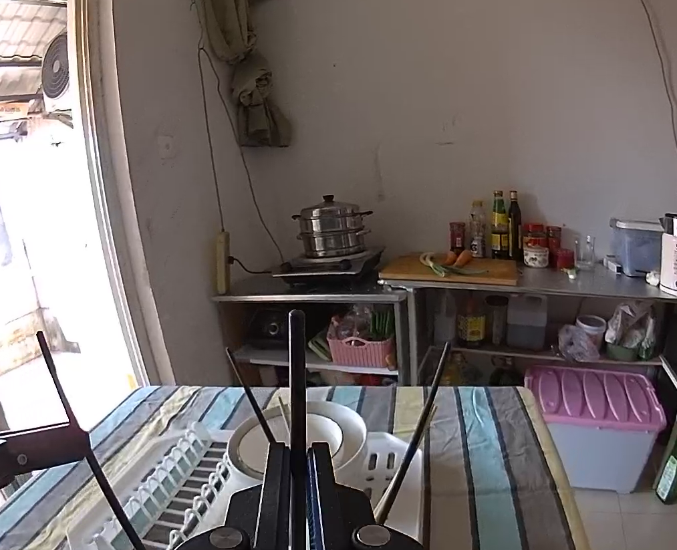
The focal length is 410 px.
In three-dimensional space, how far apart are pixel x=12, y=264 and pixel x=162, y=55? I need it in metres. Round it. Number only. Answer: 2.0
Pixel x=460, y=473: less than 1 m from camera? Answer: yes
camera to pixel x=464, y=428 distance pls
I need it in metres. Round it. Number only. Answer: 0.5
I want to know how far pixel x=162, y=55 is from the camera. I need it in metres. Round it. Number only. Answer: 1.3
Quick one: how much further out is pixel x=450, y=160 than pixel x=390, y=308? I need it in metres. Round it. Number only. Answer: 0.2
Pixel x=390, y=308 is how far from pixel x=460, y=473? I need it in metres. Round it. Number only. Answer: 0.9
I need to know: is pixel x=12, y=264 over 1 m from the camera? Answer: yes
